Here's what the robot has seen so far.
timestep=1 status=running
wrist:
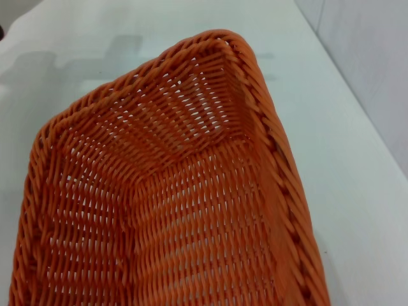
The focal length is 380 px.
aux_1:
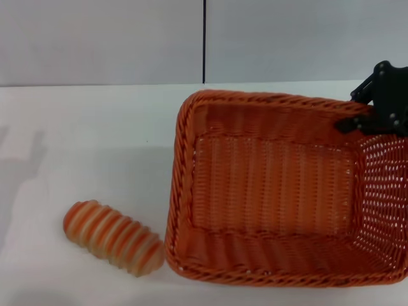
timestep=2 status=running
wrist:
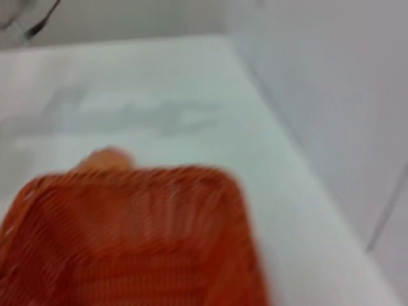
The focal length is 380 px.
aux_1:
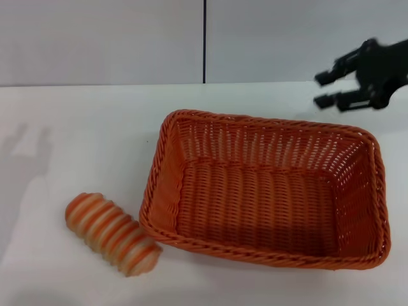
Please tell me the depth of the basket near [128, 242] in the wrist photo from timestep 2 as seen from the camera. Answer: 41.5 centimeters
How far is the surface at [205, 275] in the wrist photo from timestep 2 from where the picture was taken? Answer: 39.9 centimeters
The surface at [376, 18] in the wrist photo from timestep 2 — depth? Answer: 35.4 centimeters
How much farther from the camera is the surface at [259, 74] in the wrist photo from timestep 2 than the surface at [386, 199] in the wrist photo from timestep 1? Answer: 21.8 centimeters
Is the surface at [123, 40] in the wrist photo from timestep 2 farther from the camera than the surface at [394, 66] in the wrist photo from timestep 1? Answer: yes
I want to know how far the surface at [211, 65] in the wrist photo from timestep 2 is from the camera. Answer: 76.2 centimeters
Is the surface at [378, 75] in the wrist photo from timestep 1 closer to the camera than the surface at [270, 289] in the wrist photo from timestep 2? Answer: no
